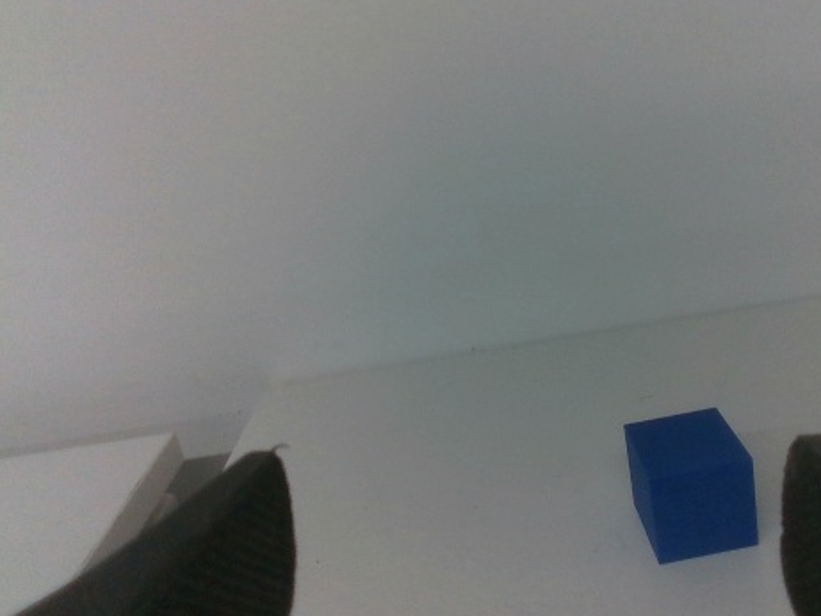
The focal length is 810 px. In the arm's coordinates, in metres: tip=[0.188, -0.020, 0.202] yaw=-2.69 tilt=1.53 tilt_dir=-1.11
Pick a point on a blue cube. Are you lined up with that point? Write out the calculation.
Blue cube: at (691, 462)
Spot straight below the gripper: below the picture
Error right in the picture ≈ 0.062 m
Error up in the picture ≈ 0.220 m
Picture right, in the arm's axes = (cos(yaw), sin(yaw)) = (cos(-2.69), sin(-2.69)) = (-0.900, -0.436)
Picture up, in the arm's axes = (-sin(yaw), cos(yaw)) = (0.436, -0.900)
Move = error right · picture right + error up · picture up = 0.062 · (-0.900, -0.436) + 0.220 · (0.436, -0.900) = (0.040, -0.225) m
Goal = tip + move = (0.188, -0.020) + (0.040, -0.225) = (0.228, -0.245) m
Distance to move = √(0.040² + (-0.225)²) = 0.229 m
Lined up (within 0.02 m)? 0.229 ≥ 0.02, so no
